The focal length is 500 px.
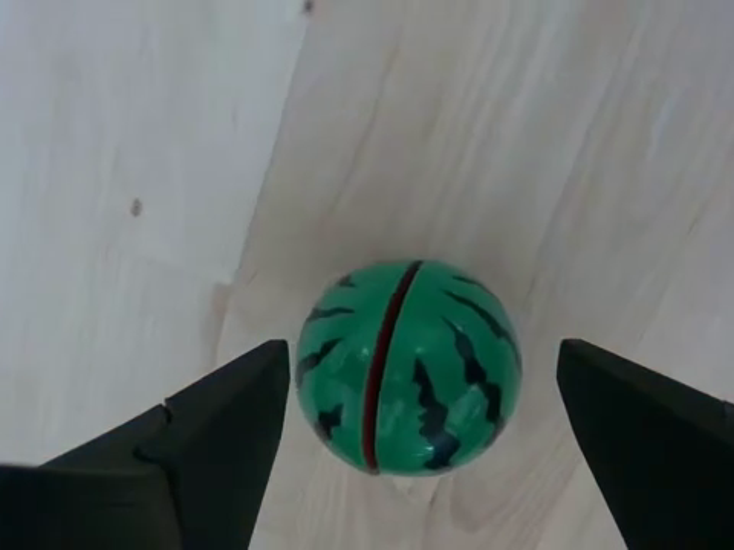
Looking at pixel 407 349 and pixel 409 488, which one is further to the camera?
pixel 409 488

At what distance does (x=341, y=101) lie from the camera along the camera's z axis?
0.523ft

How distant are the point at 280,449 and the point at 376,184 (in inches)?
4.20

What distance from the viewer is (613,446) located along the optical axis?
0.278ft

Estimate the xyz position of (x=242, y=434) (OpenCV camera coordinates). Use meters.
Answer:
(-0.020, 0.026, 0.081)

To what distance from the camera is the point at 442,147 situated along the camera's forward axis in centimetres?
16.2

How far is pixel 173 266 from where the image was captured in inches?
6.86

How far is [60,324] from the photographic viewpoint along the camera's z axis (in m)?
0.18

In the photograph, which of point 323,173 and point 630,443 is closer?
point 630,443

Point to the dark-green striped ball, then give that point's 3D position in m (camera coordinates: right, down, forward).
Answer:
[407,367], at (0.010, 0.022, 0.117)

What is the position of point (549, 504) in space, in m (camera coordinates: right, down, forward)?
(0.072, 0.091, 0.191)

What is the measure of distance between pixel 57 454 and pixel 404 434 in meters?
0.15

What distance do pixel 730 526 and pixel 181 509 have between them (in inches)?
2.74

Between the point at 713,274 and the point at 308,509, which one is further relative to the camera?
the point at 308,509

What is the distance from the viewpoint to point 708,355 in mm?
175

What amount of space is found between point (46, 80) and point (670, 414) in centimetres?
19.2

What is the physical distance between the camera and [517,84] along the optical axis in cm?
15.6

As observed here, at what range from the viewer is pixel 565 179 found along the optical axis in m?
0.16
